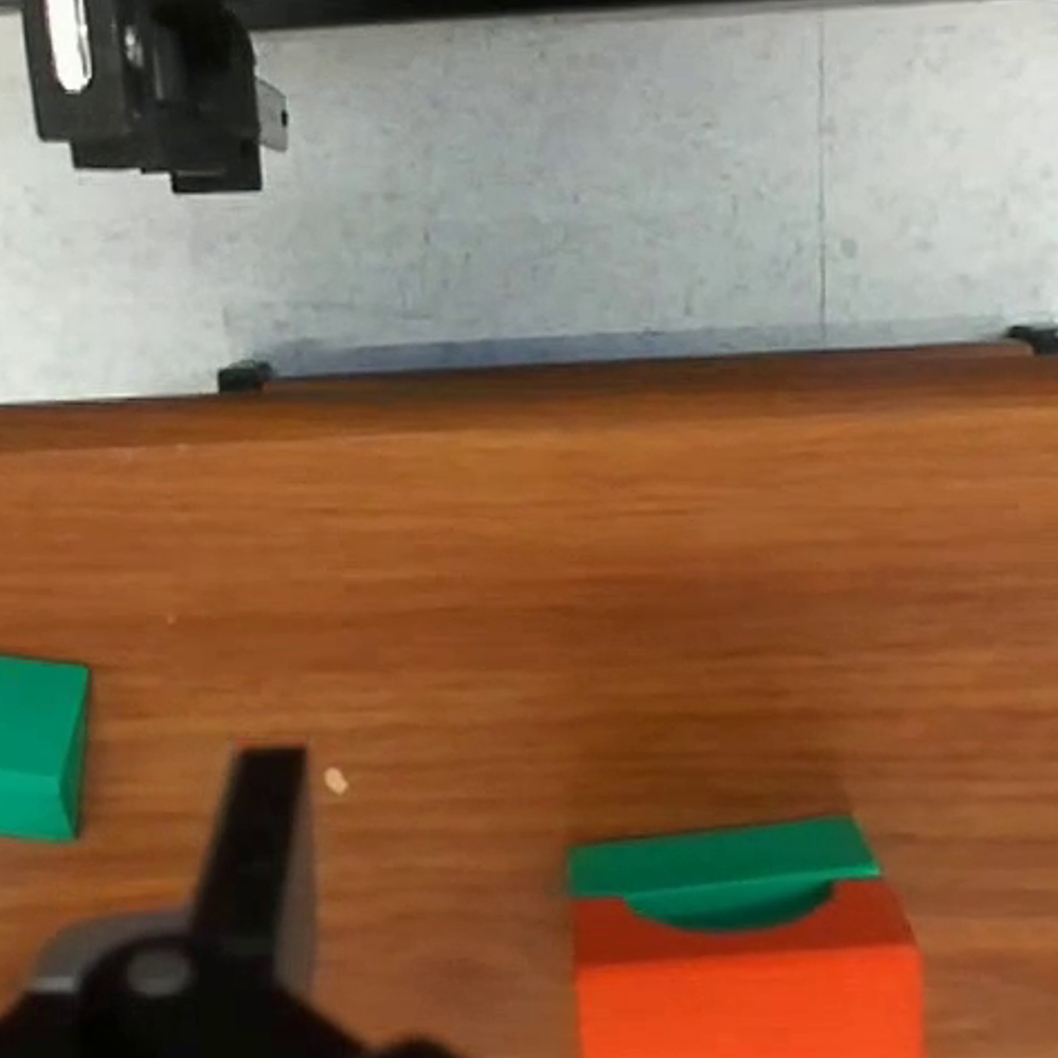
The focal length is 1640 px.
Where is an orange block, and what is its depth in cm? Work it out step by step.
Location: (768, 1014)
Edge pixels: (577, 1009), (921, 986)
Span in the image = sqrt((921 - 577)**2 + (1009 - 986)**2) = 345 px
Real span ~ 6.2 cm
Depth = focal length * real span / span in the image = 1640 * 6.2 / 345 = 29.5 cm
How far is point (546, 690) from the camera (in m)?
0.34
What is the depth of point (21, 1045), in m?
0.11
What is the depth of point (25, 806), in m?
0.34
